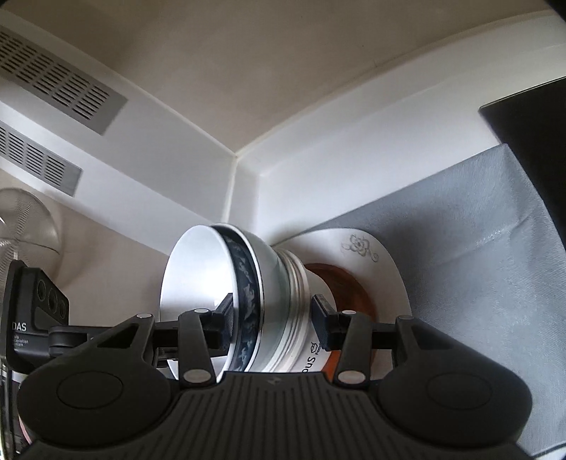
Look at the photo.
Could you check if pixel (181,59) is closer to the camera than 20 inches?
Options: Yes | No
Yes

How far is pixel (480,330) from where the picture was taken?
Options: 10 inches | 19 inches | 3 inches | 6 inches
6 inches

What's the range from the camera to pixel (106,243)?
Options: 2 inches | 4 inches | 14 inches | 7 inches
14 inches

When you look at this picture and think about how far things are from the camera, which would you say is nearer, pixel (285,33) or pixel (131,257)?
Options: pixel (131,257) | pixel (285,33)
pixel (285,33)

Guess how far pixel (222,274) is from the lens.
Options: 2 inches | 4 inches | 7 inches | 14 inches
7 inches

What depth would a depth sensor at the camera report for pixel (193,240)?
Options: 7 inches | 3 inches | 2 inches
7 inches

